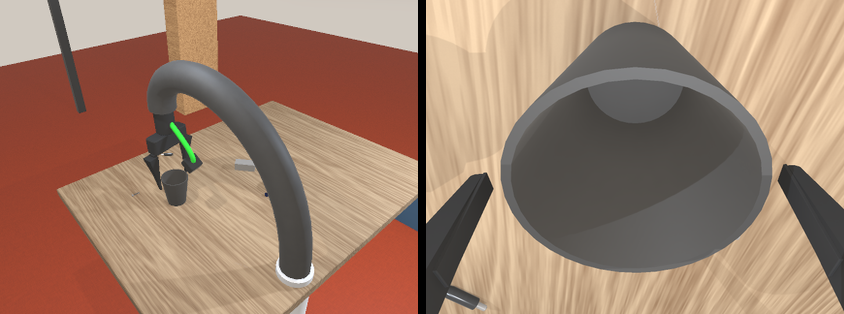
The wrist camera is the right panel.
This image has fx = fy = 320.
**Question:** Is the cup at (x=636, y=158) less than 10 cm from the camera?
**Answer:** no

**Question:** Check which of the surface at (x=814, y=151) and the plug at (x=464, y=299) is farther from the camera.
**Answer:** plug at (x=464, y=299)

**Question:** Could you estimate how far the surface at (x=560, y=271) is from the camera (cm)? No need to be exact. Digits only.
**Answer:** 28

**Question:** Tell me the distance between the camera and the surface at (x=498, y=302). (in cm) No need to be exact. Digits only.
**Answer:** 31

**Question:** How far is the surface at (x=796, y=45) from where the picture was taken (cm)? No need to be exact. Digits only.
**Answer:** 16

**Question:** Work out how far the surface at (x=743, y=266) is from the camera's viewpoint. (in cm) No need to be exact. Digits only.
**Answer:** 27

